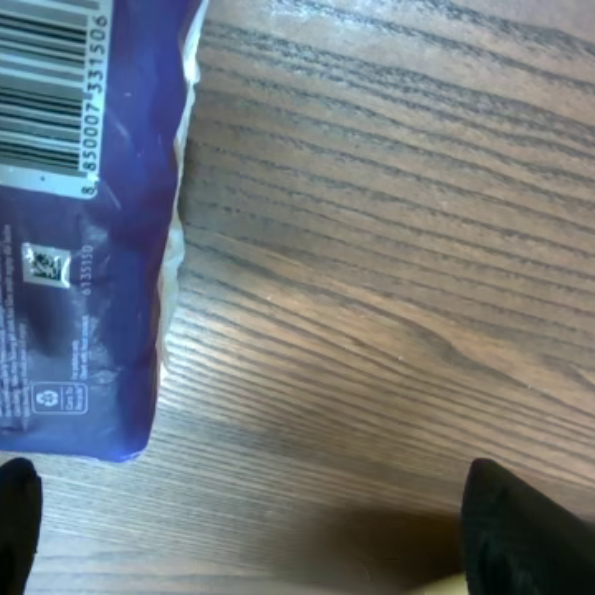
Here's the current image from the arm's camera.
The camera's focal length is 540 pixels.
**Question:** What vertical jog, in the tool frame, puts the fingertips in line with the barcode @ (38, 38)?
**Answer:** Up by 2.8 in.

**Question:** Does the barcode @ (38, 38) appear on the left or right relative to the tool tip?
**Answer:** Left.

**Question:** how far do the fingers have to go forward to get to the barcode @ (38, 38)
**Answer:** 0.5 in.

